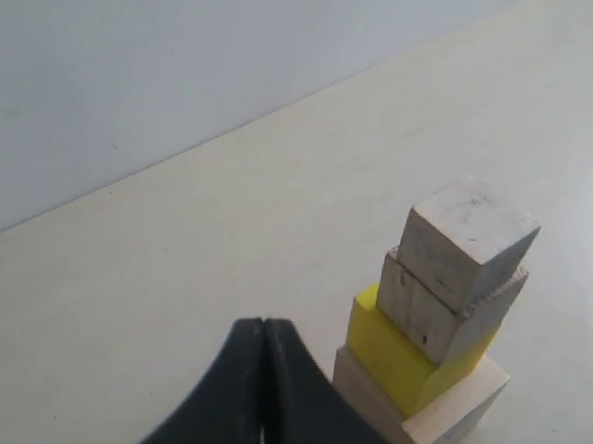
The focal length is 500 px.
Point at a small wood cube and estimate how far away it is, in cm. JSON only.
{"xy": [466, 239], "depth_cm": 21.7}
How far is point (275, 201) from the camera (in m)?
0.562
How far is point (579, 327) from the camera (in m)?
0.441
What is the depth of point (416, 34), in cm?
74.6
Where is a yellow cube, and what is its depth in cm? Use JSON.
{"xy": [398, 365], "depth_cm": 29.3}
